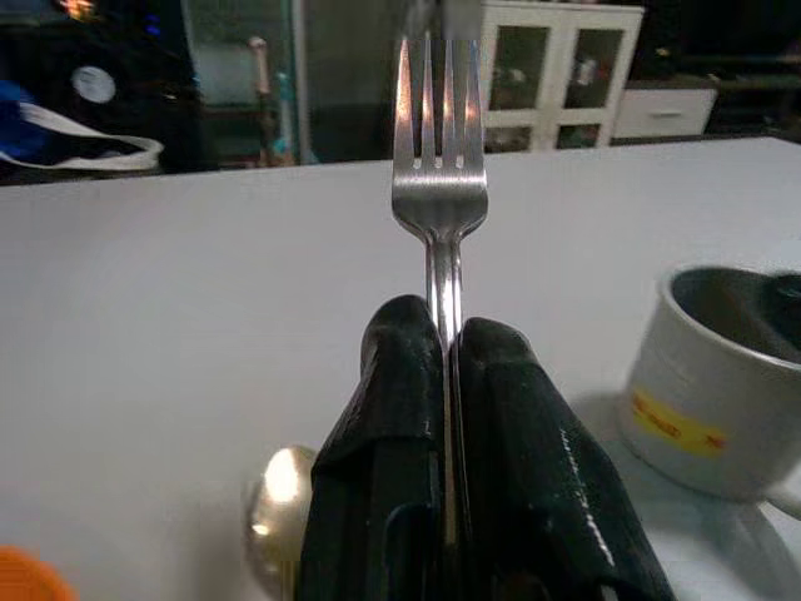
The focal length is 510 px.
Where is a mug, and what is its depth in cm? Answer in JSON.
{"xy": [719, 376], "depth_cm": 20.3}
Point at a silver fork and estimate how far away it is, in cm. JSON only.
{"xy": [441, 162], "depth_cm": 13.3}
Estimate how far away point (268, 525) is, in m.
0.196
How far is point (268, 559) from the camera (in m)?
0.190
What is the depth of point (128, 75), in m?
0.792
